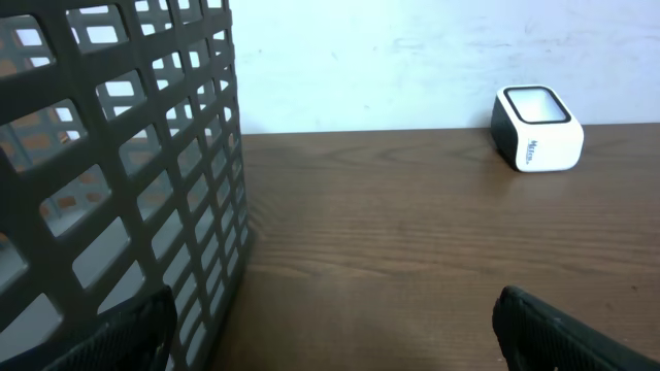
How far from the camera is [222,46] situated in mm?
220

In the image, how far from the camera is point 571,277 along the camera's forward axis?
12.03 inches

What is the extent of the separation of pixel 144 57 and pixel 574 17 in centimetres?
61.9

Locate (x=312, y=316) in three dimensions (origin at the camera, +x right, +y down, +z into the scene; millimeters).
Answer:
(-17, 111, 284)

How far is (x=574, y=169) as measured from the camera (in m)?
0.466

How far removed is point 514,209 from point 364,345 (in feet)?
0.829

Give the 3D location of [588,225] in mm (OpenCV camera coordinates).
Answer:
(281, 43, 366)

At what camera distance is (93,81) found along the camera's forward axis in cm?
10.8

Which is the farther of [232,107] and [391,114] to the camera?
[391,114]

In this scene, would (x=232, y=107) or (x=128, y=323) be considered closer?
(x=128, y=323)

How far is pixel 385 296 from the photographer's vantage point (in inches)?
11.74

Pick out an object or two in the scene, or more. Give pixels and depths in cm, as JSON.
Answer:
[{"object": "close basket", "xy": [236, 155], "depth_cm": 26.6}, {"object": "white barcode scanner", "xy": [536, 128], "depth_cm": 44.4}]

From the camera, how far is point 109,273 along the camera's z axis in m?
0.121

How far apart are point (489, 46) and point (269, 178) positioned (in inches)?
16.03

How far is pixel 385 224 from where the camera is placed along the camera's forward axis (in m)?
0.385

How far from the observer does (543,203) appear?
40.4cm

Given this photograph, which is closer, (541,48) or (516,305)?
(516,305)

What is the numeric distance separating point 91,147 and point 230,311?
8.67 inches
